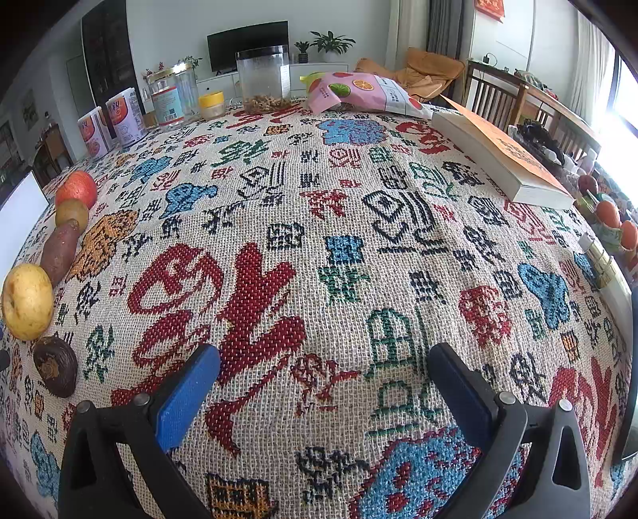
Give me the range from the camera to the spot at pixel column 350, row 163.
A) 211 mm
B) 457 mm
A
If you measured straight from the spot at pixel column 295, row 100 to the spot at pixel column 350, row 163 with a ruler, what would you get?
A) 278 mm
B) 137 mm
C) 1141 mm
D) 563 mm
A
Compute the depth of the spot at pixel column 251, row 426 in camera coordinates.
A) 89 mm
B) 176 mm
A
Next: the spot at pixel column 337, row 172 or the spot at pixel column 185, row 419, which is closer to the camera?
A) the spot at pixel column 337, row 172
B) the spot at pixel column 185, row 419
B
What is the distance between the camera and the spot at pixel column 209, row 269?
A) 239 mm
B) 140 mm
C) 82 mm
D) 406 mm
B
For this image, determine the depth of the spot at pixel column 295, row 100.
A) 627 mm
B) 367 mm
B
